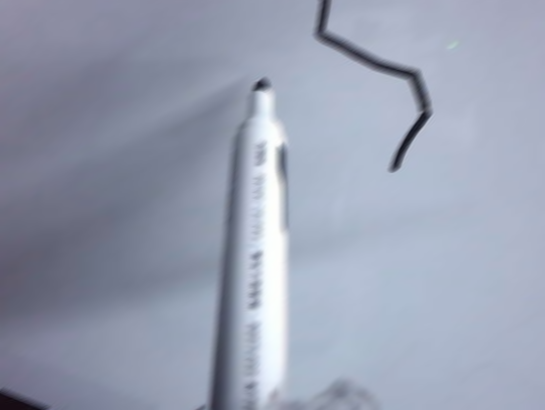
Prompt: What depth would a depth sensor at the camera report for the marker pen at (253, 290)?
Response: 107 millimetres

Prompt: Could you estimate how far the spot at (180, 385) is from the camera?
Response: 375 millimetres

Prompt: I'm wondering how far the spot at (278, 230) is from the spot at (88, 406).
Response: 359 millimetres

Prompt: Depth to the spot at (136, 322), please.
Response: 368 millimetres

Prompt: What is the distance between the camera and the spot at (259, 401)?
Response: 92 millimetres

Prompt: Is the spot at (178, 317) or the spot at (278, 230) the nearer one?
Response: The spot at (278, 230)

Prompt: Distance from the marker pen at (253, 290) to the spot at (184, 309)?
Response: 270 millimetres

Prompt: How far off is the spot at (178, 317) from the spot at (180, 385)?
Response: 53 millimetres

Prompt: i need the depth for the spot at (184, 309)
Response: 364 millimetres

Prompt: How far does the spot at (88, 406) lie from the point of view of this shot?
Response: 408 millimetres

